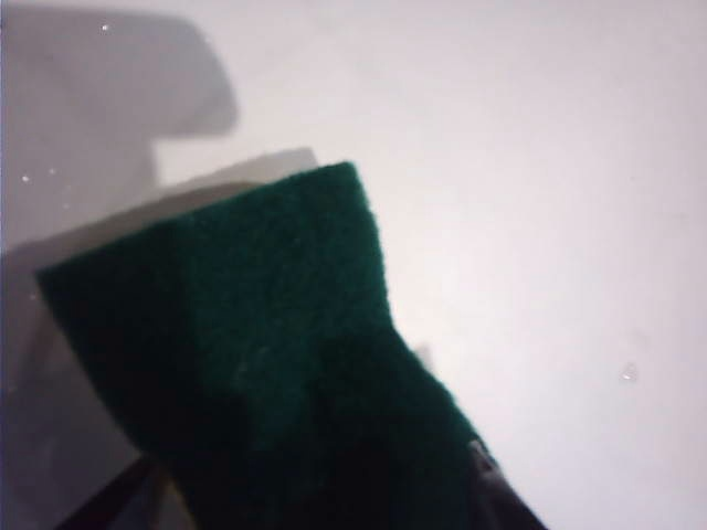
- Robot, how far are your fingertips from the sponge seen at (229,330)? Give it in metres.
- 0.033 metres.
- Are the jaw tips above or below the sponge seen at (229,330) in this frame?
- Below.
